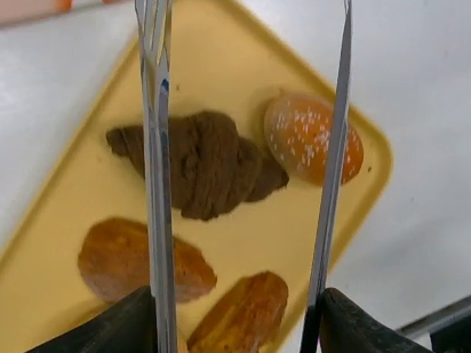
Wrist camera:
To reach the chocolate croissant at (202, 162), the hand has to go left.
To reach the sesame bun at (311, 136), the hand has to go right.
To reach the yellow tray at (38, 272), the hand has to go left.
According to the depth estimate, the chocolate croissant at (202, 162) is 27 cm from the camera.
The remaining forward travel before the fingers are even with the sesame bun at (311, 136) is 16 cm.
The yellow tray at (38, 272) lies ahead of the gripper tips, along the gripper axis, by 9 cm.
